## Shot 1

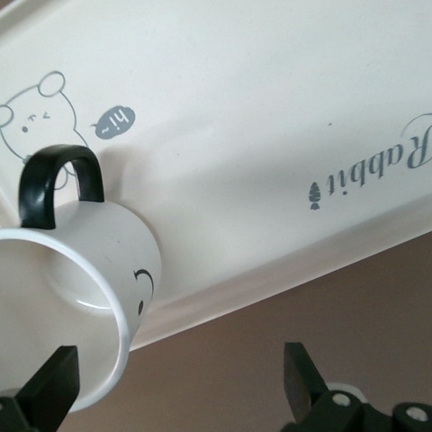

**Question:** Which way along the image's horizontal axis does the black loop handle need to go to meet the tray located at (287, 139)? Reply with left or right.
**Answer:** right

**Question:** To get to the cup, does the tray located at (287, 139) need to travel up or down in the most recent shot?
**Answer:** down

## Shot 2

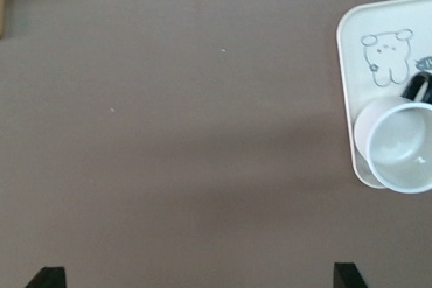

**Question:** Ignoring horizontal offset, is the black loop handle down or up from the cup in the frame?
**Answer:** up

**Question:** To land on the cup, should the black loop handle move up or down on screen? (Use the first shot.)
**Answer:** down

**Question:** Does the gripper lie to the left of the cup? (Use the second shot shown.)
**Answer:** Yes.

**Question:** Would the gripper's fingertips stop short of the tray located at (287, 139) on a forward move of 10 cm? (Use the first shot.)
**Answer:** No.

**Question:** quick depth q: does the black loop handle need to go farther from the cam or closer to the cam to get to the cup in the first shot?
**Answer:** farther

